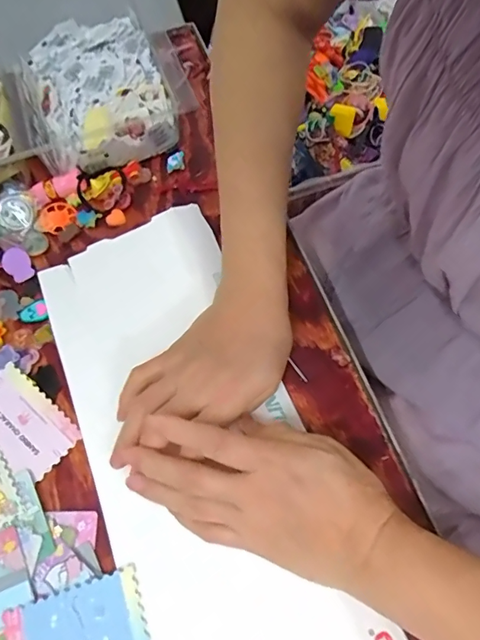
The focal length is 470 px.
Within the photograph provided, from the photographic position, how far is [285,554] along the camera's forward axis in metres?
0.287

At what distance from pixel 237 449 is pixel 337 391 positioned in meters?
0.108

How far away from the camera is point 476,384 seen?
352mm

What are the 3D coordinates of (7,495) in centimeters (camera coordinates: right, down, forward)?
(-16.8, 12.6, 33.9)

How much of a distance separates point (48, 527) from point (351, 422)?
0.753ft

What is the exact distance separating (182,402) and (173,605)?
0.131 m

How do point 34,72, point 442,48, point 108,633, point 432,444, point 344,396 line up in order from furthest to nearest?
1. point 34,72
2. point 432,444
3. point 344,396
4. point 108,633
5. point 442,48

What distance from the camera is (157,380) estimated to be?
342 millimetres

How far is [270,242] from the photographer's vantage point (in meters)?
0.348

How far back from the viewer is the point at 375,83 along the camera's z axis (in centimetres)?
77.0

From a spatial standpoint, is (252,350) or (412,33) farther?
(252,350)

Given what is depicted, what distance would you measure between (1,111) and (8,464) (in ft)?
1.082

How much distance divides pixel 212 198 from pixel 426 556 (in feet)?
1.102

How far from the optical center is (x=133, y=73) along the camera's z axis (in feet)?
1.531

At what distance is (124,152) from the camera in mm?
450

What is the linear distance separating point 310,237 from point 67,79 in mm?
294

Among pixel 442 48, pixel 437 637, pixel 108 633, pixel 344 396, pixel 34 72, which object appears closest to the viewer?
pixel 442 48

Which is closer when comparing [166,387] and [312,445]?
[312,445]

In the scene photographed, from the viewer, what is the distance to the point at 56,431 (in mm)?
360

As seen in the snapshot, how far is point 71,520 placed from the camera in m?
0.333

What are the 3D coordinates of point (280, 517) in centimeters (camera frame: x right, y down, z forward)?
(2.4, 12.0, 28.5)

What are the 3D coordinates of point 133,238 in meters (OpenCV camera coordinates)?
(-0.095, -0.073, 0.420)

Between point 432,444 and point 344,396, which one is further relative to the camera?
point 432,444
